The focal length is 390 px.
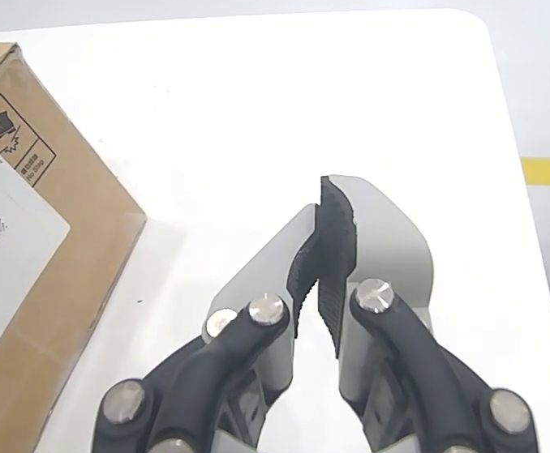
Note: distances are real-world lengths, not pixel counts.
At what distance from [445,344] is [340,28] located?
1.269 ft

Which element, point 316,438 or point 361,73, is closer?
point 316,438

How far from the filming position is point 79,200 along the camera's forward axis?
0.282 m

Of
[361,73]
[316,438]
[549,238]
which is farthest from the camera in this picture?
[549,238]

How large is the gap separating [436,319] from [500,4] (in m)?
1.799

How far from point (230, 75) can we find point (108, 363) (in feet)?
1.032

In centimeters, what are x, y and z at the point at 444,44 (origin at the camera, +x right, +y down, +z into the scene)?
(18.8, -20.5, 40.4)

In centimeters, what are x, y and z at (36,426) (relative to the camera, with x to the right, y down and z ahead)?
(-15.0, 12.6, 26.6)

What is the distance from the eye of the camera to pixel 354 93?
0.389 m

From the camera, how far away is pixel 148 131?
41.8 centimetres

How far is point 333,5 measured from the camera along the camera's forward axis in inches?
65.34

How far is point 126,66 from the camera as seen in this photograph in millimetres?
496

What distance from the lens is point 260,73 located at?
436mm

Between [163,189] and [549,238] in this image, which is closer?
[163,189]

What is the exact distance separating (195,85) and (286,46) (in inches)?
4.63

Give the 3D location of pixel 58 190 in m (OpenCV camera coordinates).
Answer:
(-0.138, -0.024, 0.265)

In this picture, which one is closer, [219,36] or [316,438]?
[316,438]

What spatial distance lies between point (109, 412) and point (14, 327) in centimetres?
21.2

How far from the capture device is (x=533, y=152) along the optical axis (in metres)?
1.046

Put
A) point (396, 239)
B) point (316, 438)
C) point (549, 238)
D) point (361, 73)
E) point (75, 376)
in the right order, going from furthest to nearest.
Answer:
point (549, 238) → point (361, 73) → point (75, 376) → point (316, 438) → point (396, 239)

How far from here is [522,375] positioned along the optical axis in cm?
22.1

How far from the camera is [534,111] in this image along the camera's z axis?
1.129 meters

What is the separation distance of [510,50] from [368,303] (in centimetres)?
163.8
